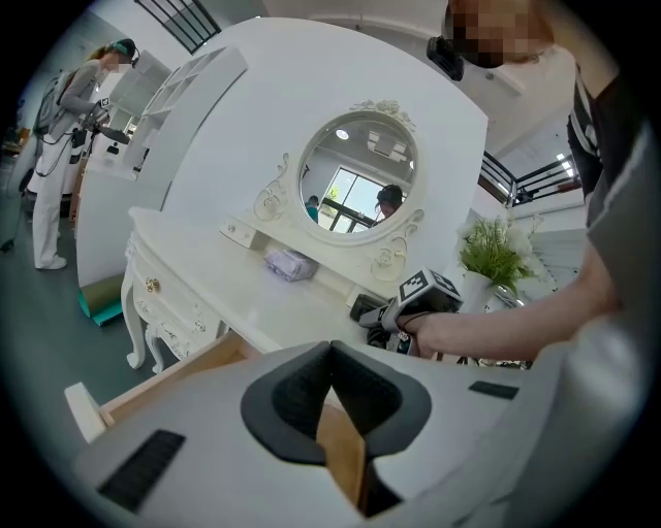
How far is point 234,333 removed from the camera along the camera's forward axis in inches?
9.34

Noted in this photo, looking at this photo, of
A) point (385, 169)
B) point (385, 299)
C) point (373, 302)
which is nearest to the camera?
point (373, 302)

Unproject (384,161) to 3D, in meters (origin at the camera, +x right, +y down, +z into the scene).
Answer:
(0.233, -0.414, 0.562)

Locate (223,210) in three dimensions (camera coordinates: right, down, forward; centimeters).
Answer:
(-52.1, -25.1, 67.3)

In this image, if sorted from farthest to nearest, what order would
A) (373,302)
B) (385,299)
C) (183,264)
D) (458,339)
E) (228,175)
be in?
(228,175) > (385,299) > (373,302) > (183,264) > (458,339)

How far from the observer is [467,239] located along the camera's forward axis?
254mm

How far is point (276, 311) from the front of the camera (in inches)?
10.70

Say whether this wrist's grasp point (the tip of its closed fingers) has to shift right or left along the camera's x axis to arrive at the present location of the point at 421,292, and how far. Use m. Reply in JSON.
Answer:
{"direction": "right", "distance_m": 0.126}

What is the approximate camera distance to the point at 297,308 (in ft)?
1.049

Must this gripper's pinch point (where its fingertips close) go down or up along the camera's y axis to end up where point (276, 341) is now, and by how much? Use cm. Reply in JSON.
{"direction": "down", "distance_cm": 6.3}

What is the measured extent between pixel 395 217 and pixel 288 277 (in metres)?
0.422

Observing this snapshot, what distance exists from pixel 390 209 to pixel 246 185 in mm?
652

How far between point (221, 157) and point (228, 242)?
1.983ft

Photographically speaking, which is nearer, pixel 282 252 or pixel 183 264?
pixel 183 264

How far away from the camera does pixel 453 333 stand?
0.154 metres

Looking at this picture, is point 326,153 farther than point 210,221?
No

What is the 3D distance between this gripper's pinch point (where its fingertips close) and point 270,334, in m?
0.149

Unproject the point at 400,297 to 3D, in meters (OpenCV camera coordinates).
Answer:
(0.117, 0.060, 0.238)

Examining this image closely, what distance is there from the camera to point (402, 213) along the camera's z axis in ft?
1.720

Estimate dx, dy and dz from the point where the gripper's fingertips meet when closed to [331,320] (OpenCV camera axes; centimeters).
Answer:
(-0.2, 8.0, 22.8)

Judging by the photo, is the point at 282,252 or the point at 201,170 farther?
the point at 201,170

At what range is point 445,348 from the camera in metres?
0.159

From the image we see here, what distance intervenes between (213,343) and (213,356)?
0.071 feet

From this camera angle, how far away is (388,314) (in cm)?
23.4

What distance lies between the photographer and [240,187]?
2.136ft

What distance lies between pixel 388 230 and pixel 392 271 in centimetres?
15.1

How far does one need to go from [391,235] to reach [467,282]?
0.317m
